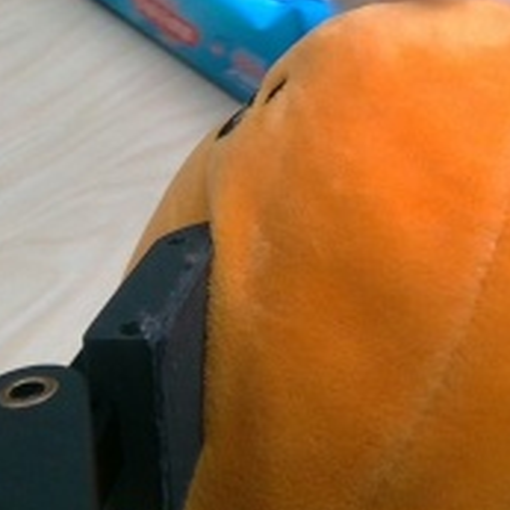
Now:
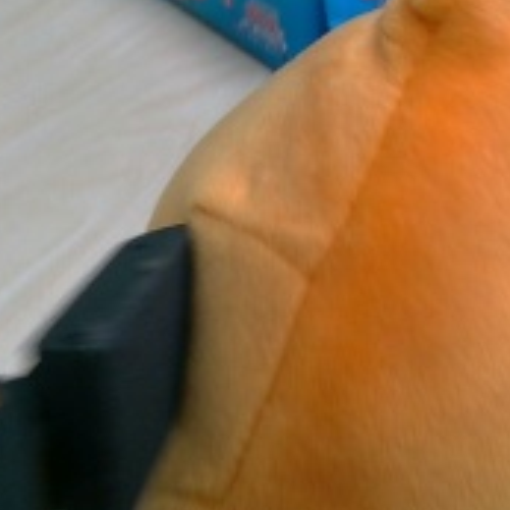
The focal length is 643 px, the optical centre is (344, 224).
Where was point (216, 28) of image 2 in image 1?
[208, 76]
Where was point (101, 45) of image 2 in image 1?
[93, 97]
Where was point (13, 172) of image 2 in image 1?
out of view
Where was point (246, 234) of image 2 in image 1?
moved
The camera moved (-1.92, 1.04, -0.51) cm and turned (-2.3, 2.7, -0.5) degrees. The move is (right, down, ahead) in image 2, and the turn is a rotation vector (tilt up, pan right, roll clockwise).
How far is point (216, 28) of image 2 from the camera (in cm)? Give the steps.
Match in image 1: (208, 76)
Lens distortion: small
Without the rotation = (208, 76) rotated by (2.3, -2.7, 0.5) degrees = (176, 45)
Parallax in x = 176 - 216 = -40 px
Pixels from centre = 176 - 344 = -168 px
Depth = (focal length * move right - pixels from centre * move ahead) / parallax = (643 * (-1.92) - (-168) * (-0.51)) / (-40) = (-1234.56 - 85.68) / (-40) = -1320.24 / (-40) = 33.0 cm
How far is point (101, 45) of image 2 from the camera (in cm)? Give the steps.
Match in image 1: (93, 97)
Lens distortion: small
Without the rotation = (93, 97) rotated by (2.3, -2.7, 0.5) degrees = (56, 65)
Parallax in x = 56 - 101 = -45 px
Pixels from centre = 56 - 344 = -288 px
Depth = (focal length * move right - pixels from centre * move ahead) / parallax = (643 * (-1.92) - (-288) * (-0.51)) / (-45) = (-1234.56 - 146.88) / (-45) = -1381.44 / (-45) = 30.7 cm
